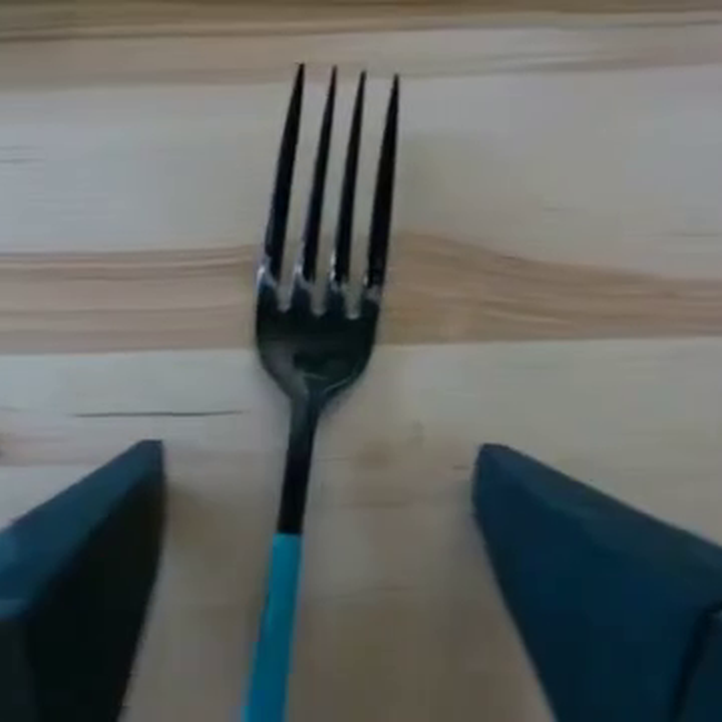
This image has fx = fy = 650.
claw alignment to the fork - Left 0.1in, up 0.9in
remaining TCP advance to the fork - 0.4in
